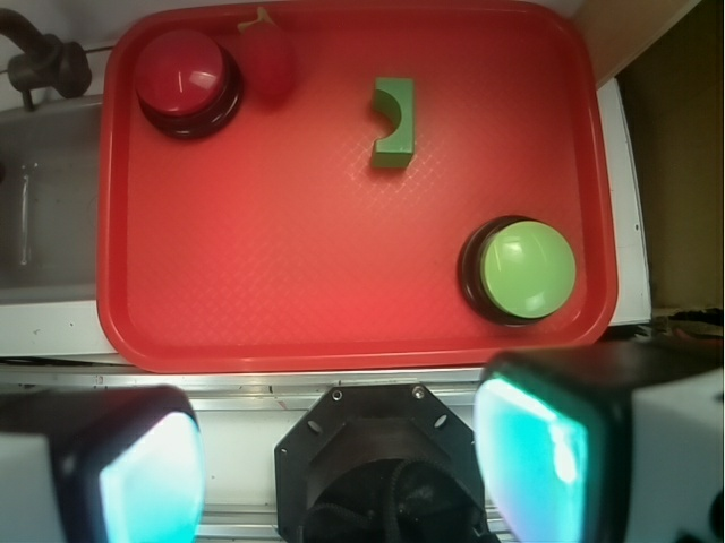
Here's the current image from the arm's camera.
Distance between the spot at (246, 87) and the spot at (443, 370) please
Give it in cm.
29.4 centimeters.
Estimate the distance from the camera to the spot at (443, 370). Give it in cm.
30.3 centimeters.
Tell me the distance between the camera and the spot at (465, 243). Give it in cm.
31.1 centimeters.
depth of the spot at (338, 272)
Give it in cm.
31.0 centimeters.
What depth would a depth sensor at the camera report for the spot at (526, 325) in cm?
30.5 centimeters.
